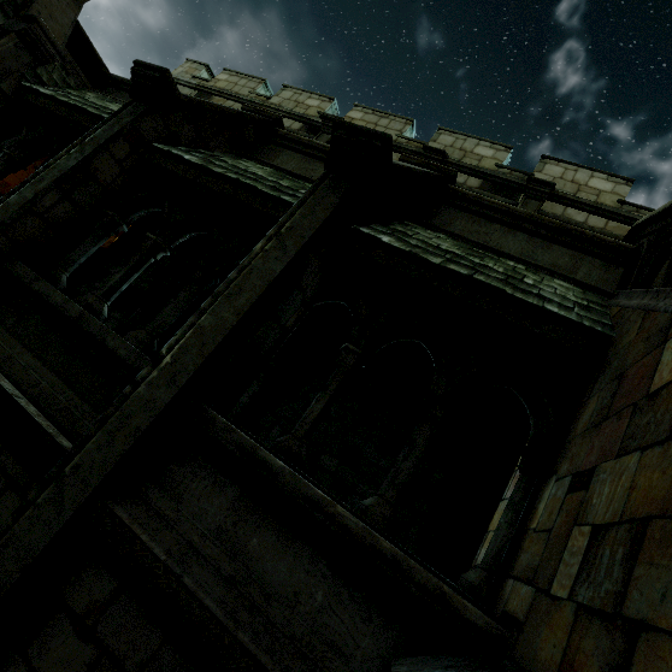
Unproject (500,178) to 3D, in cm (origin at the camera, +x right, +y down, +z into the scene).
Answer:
(426, -411, 983)

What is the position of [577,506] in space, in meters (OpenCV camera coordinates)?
(1.42, 0.99, 2.31)

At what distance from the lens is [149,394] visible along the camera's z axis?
3268 mm

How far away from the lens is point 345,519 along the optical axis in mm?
2722

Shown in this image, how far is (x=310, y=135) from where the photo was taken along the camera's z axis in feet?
38.7

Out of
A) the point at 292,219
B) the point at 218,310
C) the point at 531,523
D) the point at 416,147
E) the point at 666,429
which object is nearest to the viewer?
the point at 666,429

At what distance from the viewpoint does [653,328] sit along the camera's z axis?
2575 millimetres

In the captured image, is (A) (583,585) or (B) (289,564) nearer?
(A) (583,585)

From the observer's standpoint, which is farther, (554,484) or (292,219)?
(292,219)

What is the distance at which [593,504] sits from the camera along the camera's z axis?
2126 mm

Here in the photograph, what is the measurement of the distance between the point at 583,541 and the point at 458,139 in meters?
11.3

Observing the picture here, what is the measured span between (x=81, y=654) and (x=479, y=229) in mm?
6107

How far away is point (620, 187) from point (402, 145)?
221 inches

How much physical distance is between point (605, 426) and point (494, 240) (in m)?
3.63

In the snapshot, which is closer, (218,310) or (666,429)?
(666,429)

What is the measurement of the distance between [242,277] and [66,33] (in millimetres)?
7747

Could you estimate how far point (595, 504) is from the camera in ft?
6.88

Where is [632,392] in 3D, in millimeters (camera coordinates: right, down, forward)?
(1810, 333, 2368)

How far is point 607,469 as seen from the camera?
2.17 m

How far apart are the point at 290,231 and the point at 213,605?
3126mm

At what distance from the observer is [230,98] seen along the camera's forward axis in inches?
521

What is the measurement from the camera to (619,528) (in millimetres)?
1747

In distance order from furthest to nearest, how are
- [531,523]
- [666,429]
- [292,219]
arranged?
1. [292,219]
2. [531,523]
3. [666,429]
